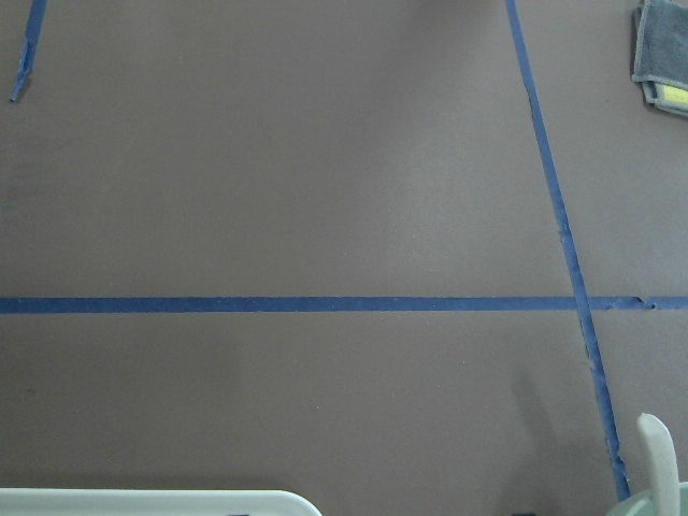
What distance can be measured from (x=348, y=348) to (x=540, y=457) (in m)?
0.140

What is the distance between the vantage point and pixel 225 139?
14.20 inches

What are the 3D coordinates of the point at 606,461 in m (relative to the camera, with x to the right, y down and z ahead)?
(0.171, 0.131, 0.326)

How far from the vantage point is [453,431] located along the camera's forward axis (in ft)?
1.036

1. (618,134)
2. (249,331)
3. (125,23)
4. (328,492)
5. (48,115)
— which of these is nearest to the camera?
(328,492)

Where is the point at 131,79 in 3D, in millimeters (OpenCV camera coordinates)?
(-155, -133, 365)

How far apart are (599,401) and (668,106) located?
282 millimetres

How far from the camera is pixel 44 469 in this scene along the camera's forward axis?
270 millimetres

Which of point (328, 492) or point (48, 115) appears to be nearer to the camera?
point (328, 492)

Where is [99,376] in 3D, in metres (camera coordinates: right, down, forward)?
(-0.143, 0.068, 0.291)

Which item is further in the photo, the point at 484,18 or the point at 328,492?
the point at 484,18

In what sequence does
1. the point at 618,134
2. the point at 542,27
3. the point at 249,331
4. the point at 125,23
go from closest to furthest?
the point at 249,331 < the point at 125,23 < the point at 618,134 < the point at 542,27

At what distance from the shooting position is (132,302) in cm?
30.9

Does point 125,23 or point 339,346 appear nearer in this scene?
point 339,346

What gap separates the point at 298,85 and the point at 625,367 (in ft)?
1.041

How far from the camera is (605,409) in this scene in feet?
1.111

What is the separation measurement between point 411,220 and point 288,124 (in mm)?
117

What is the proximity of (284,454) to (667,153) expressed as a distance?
400 millimetres

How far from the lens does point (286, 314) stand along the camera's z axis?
1.061ft

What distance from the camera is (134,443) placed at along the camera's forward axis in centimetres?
28.2

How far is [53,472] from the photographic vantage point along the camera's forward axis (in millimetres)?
270

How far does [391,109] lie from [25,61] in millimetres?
269

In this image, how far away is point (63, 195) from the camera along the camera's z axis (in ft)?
1.068
